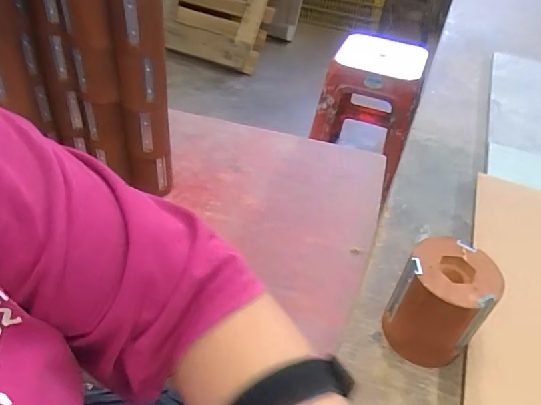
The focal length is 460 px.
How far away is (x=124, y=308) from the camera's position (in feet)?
0.736

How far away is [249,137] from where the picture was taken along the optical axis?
1.071 meters

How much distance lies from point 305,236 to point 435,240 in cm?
47.0

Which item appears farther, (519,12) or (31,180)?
(519,12)

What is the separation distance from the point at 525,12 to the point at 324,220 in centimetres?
75.5

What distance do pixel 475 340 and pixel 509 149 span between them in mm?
388

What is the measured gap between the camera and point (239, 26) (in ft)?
7.527

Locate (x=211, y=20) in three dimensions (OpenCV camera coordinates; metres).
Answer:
(-0.286, -0.881, 2.197)

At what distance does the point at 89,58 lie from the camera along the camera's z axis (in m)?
0.768

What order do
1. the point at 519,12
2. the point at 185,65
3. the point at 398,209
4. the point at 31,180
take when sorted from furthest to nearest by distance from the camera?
1. the point at 185,65
2. the point at 519,12
3. the point at 398,209
4. the point at 31,180

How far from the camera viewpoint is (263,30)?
8.133ft

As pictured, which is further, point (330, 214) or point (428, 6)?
point (428, 6)

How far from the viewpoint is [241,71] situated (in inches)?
88.42

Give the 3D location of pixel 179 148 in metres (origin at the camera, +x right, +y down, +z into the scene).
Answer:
(-0.207, -0.124, 1.040)

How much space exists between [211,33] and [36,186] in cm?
218.9

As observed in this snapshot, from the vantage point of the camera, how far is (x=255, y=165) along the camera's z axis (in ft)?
3.319

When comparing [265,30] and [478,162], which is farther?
[265,30]

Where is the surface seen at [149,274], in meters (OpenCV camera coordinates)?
(-0.061, 0.036, 0.229)

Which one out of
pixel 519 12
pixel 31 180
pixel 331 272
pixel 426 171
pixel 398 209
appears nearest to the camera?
pixel 31 180

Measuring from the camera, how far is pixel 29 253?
0.196 m

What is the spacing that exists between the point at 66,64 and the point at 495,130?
727 mm

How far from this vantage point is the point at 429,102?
814 mm

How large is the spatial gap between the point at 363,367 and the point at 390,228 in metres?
0.207
